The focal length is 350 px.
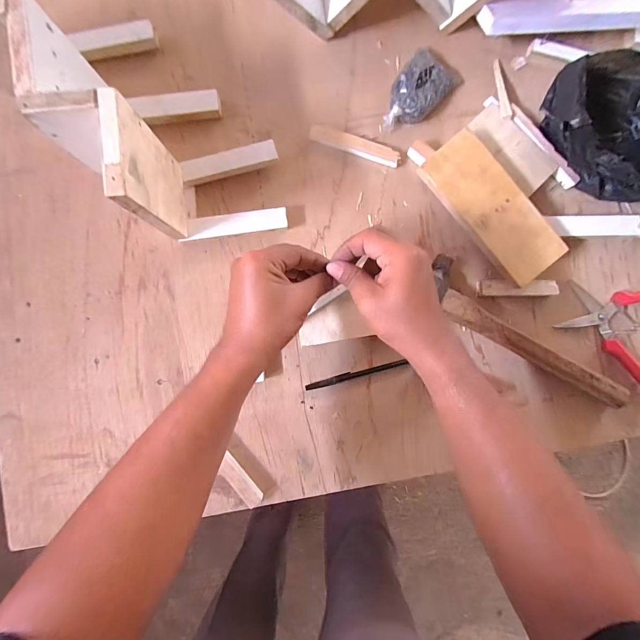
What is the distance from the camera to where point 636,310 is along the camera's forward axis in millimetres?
474

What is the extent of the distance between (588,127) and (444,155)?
0.569ft

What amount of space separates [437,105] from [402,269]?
31.4 cm

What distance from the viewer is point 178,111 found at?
43.7 cm

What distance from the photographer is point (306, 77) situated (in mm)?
477

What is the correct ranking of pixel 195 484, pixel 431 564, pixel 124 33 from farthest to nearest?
pixel 431 564, pixel 124 33, pixel 195 484

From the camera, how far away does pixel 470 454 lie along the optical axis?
0.297 meters

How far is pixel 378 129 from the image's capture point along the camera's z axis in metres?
0.473

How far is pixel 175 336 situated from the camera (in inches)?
17.59

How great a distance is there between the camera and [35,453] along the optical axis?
42.7cm

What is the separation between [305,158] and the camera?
46.8cm

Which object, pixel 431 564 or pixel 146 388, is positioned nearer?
pixel 146 388

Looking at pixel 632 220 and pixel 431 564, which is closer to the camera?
pixel 632 220

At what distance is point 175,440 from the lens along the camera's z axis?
264 millimetres

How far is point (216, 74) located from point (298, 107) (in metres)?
0.117

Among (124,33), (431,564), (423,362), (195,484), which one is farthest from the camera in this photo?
(431,564)

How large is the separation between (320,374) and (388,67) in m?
0.432

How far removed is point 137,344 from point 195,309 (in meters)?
0.086

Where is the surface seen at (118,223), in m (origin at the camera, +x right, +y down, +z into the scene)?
(-0.261, -0.125, 0.447)

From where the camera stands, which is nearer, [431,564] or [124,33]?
[124,33]

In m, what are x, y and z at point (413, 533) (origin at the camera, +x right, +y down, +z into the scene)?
(0.315, 0.716, 1.165)

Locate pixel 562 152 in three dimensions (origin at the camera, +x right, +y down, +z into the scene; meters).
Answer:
(0.313, -0.217, 0.448)

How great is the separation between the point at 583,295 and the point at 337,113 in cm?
42.0
